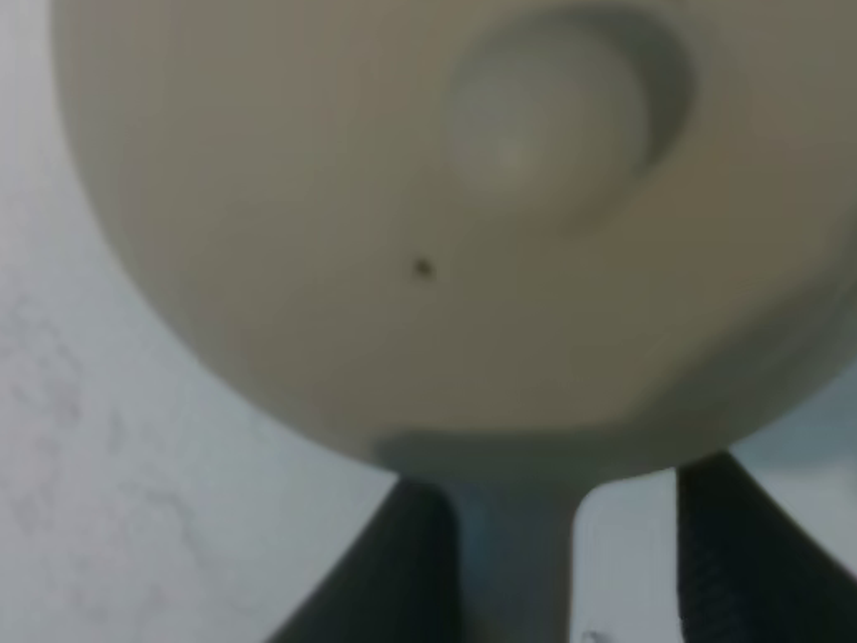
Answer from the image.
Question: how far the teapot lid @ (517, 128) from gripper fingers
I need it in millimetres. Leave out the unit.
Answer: 57

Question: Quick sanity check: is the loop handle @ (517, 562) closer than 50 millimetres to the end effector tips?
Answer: Yes.

